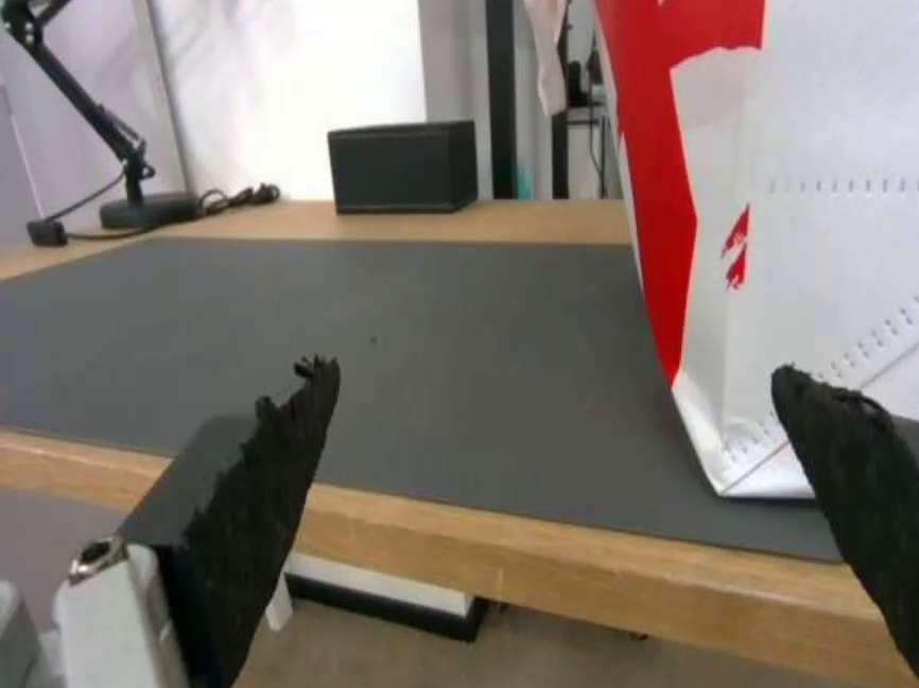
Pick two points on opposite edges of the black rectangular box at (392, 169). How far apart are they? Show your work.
Physical size ≈ 22.4 cm
Edge pixels: (332, 173), (475, 165)
Size in pixels = √((475 − 332)² + (173 − 165)²) = 143 px
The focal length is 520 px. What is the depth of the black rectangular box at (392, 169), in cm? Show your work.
Depth = focal length × physical size ÷ size in pixels = 520 × 22.4 ÷ 143 = 81.5 cm
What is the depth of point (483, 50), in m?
1.048
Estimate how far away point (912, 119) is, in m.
0.181
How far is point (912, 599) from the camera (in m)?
0.087
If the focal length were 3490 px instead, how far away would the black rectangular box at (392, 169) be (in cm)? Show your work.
Depth = focal length × physical size ÷ size in pixels = 3490 × 22.4 ÷ 143 = 546.7 cm
